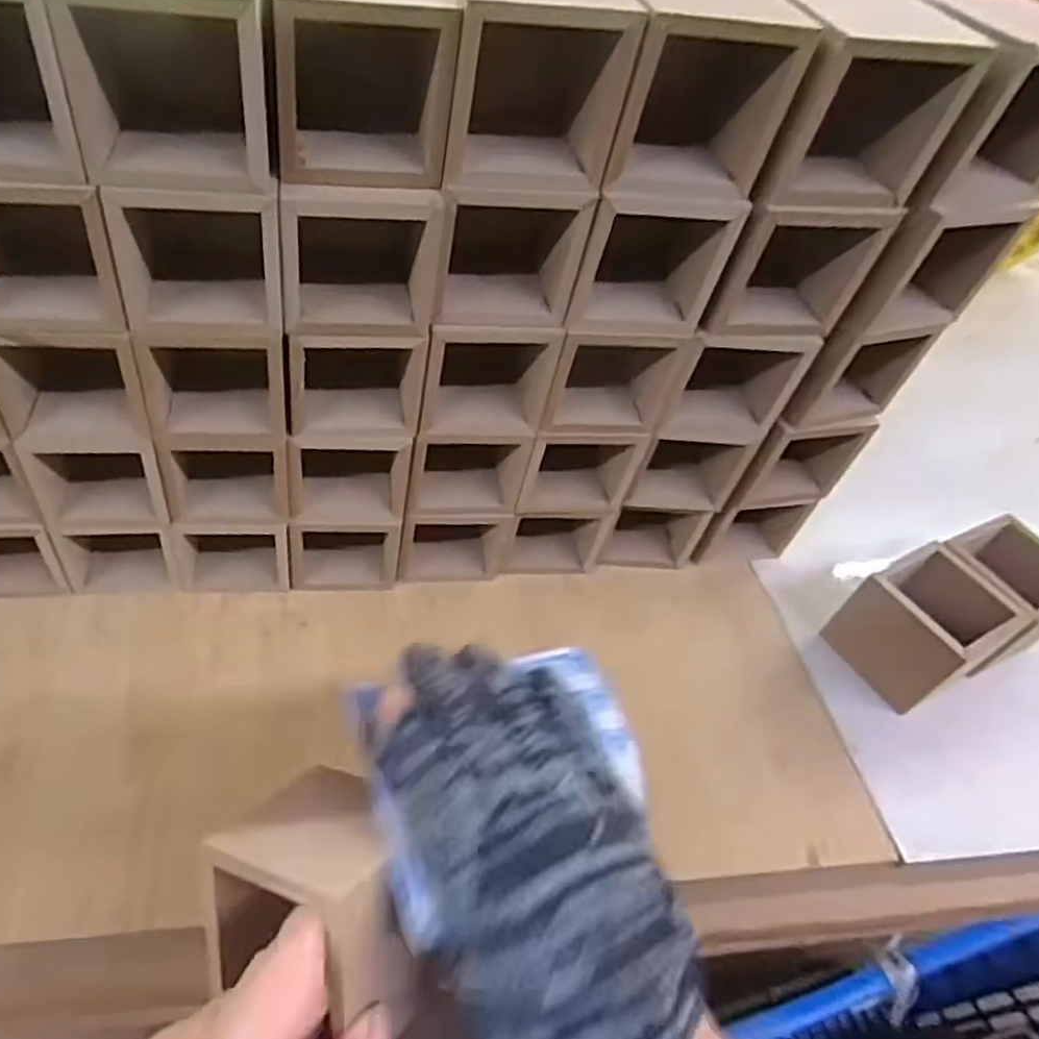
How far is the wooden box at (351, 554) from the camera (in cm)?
43.5
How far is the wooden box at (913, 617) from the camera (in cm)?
42.2
